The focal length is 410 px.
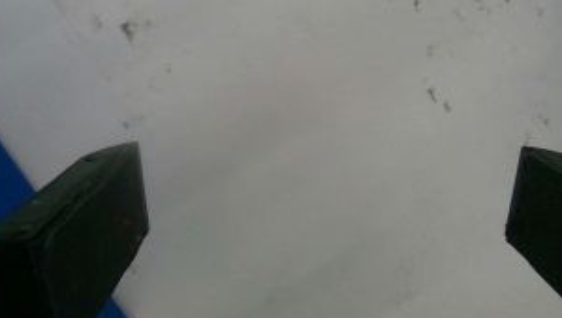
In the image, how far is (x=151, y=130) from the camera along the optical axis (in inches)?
7.68

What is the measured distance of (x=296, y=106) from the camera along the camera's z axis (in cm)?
20.2

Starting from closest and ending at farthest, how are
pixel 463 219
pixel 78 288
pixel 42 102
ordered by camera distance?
pixel 78 288 < pixel 42 102 < pixel 463 219

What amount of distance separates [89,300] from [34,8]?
0.513ft

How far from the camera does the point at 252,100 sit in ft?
0.651

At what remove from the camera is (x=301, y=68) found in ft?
0.652

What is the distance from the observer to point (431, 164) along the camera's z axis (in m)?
0.219

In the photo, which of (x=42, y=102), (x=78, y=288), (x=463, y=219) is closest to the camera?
(x=78, y=288)

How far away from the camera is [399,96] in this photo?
209 millimetres

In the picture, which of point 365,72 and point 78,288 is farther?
point 365,72

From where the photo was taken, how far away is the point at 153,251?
0.681ft

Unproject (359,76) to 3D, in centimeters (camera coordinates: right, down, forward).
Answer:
(4.0, -4.2, 20.4)

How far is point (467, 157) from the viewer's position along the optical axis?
0.221m

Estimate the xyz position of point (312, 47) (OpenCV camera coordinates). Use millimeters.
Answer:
(16, -55, 197)

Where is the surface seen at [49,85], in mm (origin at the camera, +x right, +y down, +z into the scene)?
(-106, -34, 185)

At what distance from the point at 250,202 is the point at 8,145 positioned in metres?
0.116

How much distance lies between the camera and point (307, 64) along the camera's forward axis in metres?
0.199

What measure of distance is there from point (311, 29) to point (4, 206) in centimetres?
16.3

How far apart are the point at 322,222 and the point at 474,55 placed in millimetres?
119

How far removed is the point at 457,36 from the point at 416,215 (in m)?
0.097

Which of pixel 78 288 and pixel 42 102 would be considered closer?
pixel 78 288

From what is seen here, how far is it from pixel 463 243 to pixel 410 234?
3.3 centimetres
